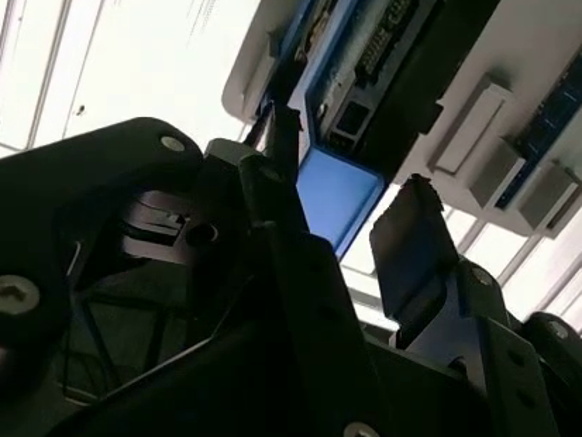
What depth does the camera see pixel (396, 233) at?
144 millimeters
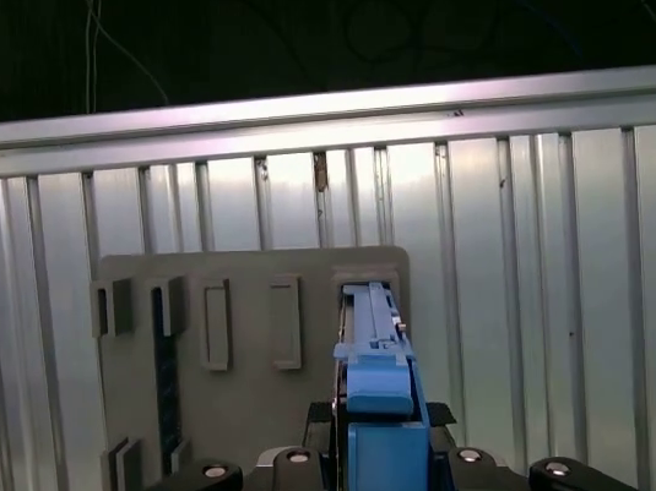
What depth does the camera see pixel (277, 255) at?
319 millimeters
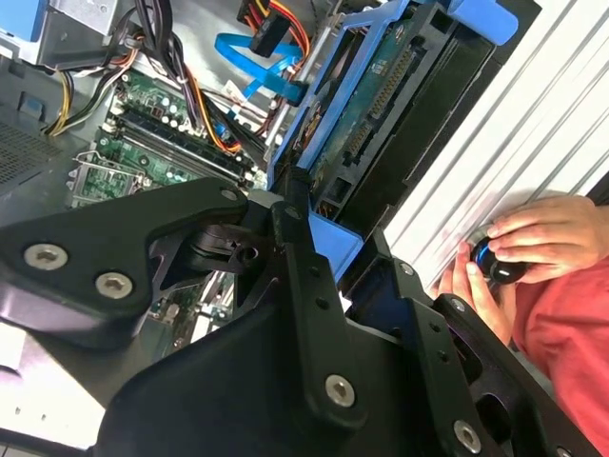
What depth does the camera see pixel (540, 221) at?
425 millimeters
